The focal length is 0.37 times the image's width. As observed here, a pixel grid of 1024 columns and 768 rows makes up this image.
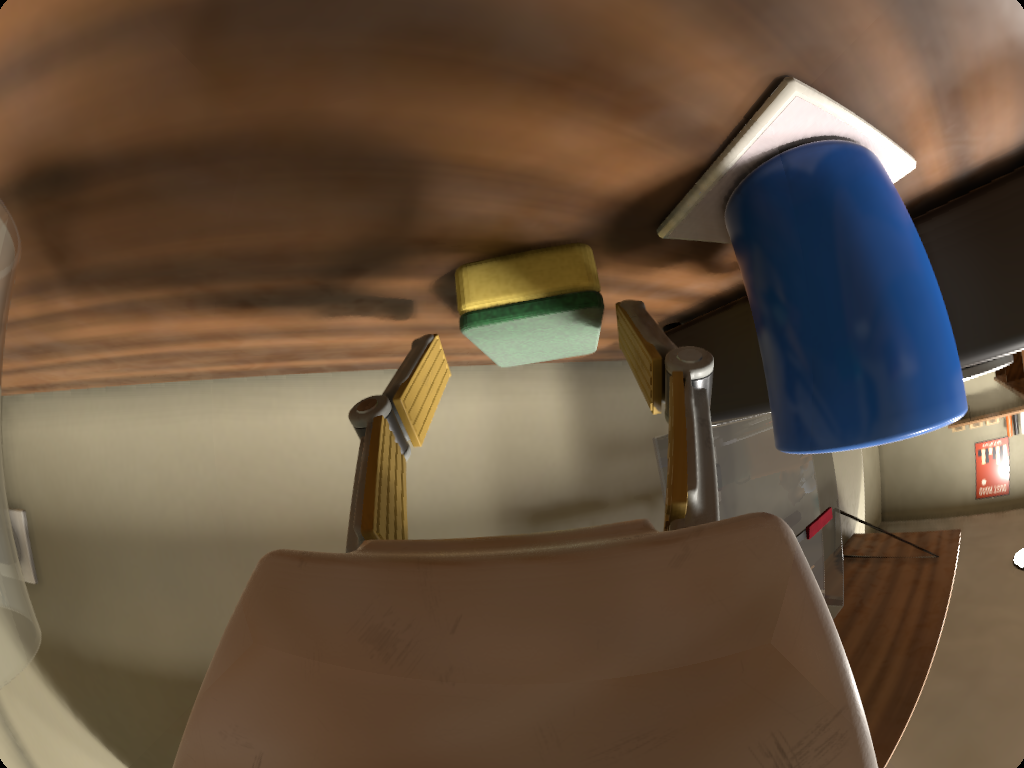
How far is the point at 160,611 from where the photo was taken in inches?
8.20

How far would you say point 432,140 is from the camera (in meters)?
0.09

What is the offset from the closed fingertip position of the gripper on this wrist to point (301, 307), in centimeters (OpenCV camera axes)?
(-12.1, -2.8, 1.0)

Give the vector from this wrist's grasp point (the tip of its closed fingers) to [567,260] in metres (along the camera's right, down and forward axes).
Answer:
(0.016, -0.040, -0.013)

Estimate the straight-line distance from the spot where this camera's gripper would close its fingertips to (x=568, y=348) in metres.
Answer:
0.06

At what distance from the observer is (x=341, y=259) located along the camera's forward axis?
145 millimetres

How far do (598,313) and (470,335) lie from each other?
0.06 m

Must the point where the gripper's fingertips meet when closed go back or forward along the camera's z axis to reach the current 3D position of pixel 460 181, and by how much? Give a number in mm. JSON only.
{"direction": "back", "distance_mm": 61}

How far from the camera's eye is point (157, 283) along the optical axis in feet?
0.38

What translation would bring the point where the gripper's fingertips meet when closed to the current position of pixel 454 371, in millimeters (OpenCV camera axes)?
(-65, 1, 206)

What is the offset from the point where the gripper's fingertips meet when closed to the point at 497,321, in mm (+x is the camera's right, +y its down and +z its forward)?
(-14, -13, -11)

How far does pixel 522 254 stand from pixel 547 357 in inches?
3.48

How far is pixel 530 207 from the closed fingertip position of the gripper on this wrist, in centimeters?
6.6

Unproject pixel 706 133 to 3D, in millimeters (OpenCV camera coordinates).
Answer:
(61, -79, 92)

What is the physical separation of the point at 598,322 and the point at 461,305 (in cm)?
6.5

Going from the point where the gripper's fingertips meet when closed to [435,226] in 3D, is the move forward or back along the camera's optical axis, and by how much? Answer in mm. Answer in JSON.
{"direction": "back", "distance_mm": 37}

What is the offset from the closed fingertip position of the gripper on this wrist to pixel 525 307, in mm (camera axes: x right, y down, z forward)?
(-2, -18, -13)

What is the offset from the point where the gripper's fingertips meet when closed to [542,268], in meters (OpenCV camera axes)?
(0.005, -0.036, -0.012)

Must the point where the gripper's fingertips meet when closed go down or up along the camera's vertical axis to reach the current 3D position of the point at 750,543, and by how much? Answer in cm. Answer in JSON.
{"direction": "down", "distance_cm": 3.6}

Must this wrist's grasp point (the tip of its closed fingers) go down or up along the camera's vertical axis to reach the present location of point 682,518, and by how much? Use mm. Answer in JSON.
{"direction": "down", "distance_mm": 43}
